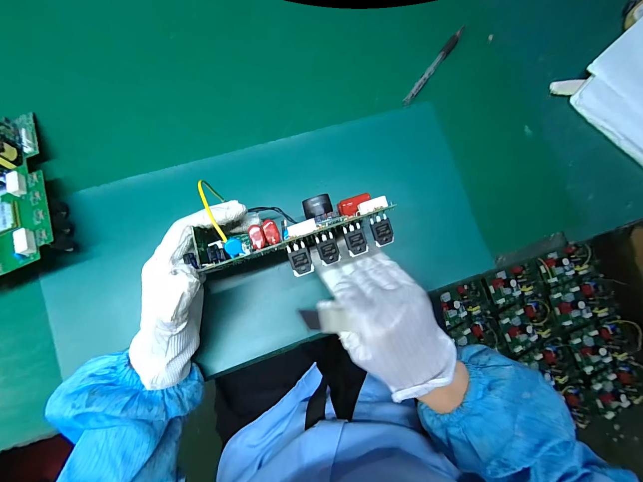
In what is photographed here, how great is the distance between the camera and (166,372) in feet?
0.79

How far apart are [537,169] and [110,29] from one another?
0.68m

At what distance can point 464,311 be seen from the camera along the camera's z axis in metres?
0.79

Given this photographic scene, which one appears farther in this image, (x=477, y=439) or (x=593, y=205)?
(x=593, y=205)

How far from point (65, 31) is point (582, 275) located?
1.27 meters

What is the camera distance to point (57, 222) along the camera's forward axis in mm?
282

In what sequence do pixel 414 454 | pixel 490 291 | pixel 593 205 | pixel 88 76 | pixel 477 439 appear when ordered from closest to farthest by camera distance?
1. pixel 477 439
2. pixel 414 454
3. pixel 593 205
4. pixel 88 76
5. pixel 490 291

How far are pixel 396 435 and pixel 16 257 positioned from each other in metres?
0.42

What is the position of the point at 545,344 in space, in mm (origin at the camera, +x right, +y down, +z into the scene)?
(625, 288, 806)

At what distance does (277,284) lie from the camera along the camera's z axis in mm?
318

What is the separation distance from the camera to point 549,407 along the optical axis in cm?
27.2

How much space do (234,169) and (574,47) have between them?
0.47 metres

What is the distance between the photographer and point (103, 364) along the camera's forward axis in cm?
25.6

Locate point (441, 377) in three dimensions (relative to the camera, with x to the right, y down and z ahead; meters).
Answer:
(0.103, 0.118, 0.250)

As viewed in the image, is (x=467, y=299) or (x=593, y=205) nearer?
(x=593, y=205)

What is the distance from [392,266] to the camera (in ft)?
0.93

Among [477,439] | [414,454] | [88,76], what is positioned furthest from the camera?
[88,76]

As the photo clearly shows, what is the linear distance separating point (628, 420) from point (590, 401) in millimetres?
109

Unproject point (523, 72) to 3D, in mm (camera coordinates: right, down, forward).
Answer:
(260, -217, 372)

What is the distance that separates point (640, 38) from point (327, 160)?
407 mm

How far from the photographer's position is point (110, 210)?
0.32 meters

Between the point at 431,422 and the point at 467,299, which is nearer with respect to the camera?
the point at 431,422

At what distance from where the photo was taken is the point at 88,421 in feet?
0.71
